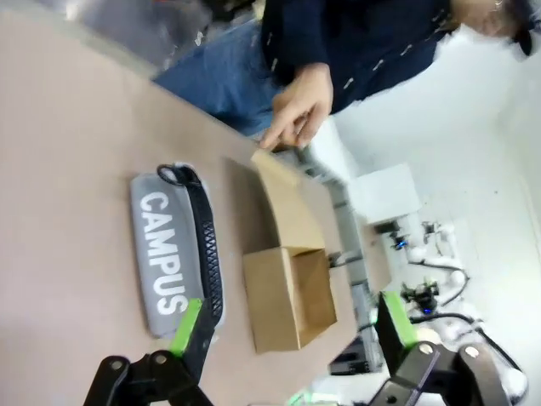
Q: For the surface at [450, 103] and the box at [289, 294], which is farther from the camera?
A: surface at [450, 103]
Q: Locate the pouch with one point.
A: [167, 252]
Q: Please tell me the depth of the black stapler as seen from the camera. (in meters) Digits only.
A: No black stapler in view
